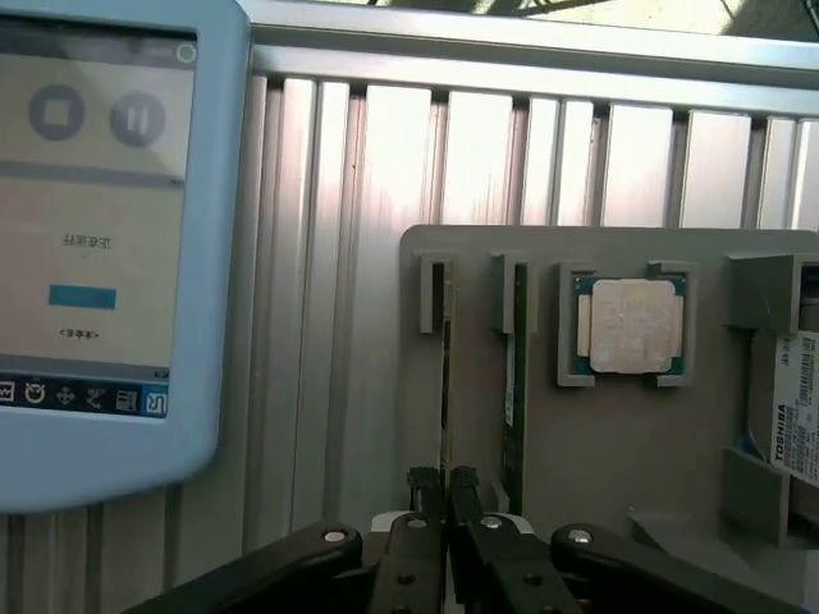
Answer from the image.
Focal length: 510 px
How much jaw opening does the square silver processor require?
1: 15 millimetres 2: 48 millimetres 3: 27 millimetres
2: 48 millimetres
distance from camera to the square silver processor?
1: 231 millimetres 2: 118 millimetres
1: 231 millimetres
